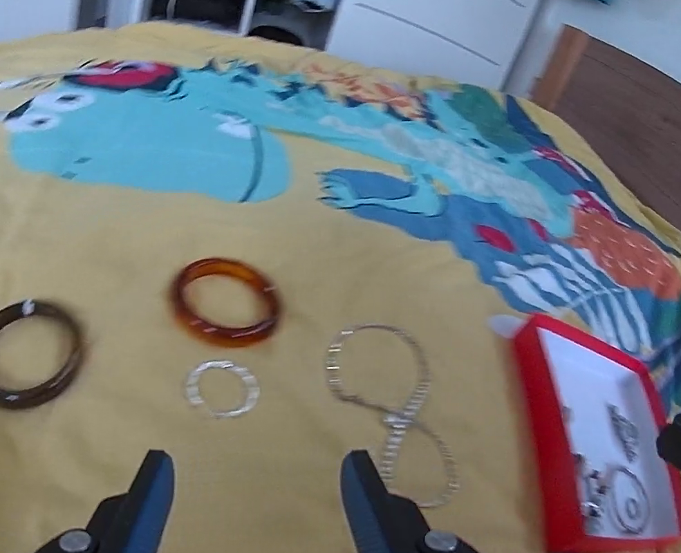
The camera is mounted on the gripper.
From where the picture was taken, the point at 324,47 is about 1.393 m away.
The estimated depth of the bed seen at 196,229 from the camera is 0.328 m.
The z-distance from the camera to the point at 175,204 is 0.342 m.
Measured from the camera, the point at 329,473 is 0.221 m away.
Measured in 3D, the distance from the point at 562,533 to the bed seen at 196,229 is 0.359 m.
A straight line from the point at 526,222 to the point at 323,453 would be 0.516 m long.
